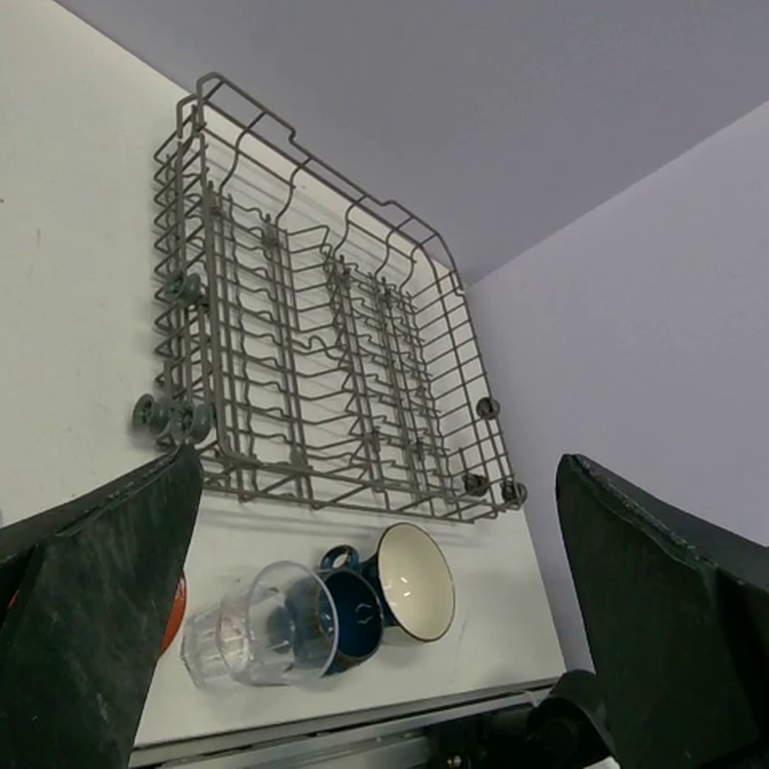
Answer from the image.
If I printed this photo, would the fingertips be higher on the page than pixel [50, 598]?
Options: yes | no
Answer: yes
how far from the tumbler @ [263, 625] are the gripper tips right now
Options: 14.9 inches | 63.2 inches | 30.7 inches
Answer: 14.9 inches
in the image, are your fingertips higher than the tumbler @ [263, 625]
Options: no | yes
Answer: yes
